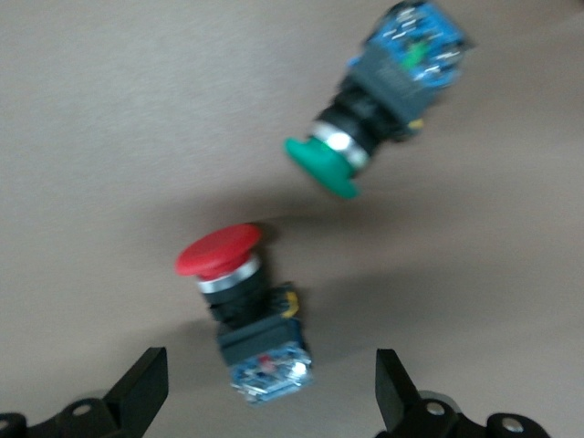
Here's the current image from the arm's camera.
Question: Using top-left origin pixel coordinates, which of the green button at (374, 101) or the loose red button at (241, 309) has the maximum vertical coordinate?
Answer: the loose red button

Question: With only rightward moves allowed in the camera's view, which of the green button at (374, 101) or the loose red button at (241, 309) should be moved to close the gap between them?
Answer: the loose red button

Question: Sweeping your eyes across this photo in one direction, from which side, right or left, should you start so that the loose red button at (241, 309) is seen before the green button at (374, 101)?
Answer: left

